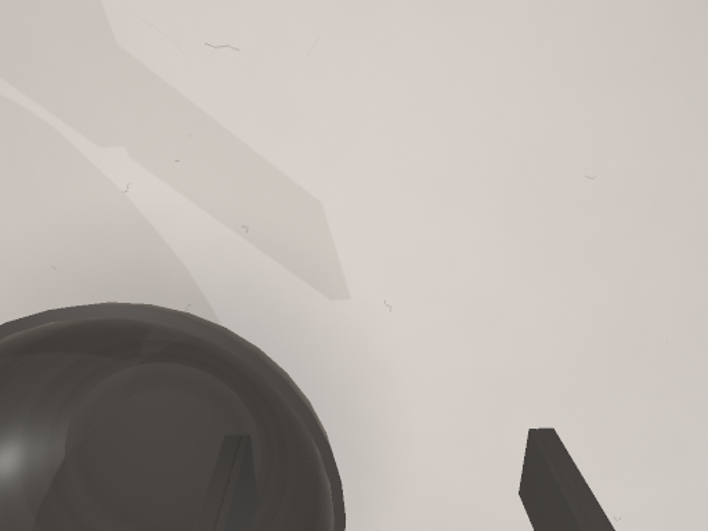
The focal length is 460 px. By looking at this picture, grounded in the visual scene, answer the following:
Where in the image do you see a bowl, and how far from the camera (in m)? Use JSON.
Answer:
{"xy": [150, 423], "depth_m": 0.150}

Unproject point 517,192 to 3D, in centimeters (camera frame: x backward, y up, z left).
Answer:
(-15.2, 2.4, -5.4)

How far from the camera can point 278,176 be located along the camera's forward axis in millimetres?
147

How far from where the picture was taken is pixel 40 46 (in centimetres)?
13.8

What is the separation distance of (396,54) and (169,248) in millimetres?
94

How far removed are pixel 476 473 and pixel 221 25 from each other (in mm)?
170

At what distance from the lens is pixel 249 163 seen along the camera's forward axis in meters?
0.146

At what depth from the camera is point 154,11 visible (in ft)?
0.454

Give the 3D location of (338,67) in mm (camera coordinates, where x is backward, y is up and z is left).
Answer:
(-144, 62, 5)

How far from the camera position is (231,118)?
143 mm

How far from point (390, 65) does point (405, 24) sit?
0.013 meters

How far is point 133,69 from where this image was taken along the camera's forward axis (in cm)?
14.0

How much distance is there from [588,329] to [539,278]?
0.026m

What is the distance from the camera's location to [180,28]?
13.9 cm

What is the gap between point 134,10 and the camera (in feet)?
0.452
